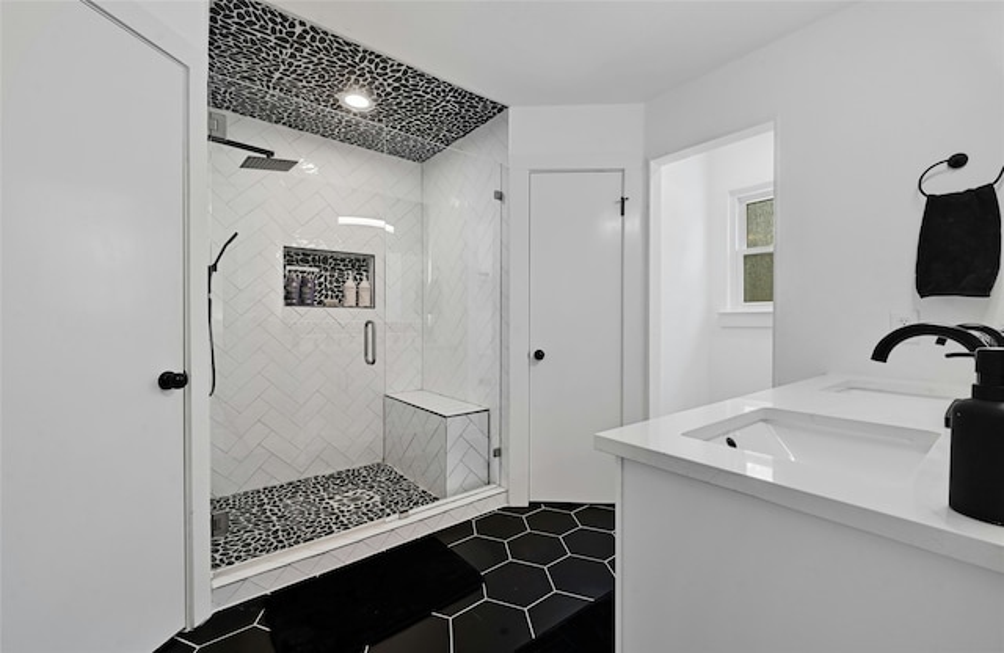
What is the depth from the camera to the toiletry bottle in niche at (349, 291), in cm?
320.5
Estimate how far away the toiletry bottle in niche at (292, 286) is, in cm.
300.0
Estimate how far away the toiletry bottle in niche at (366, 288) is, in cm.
322.7
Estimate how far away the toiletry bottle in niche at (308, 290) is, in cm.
306.8
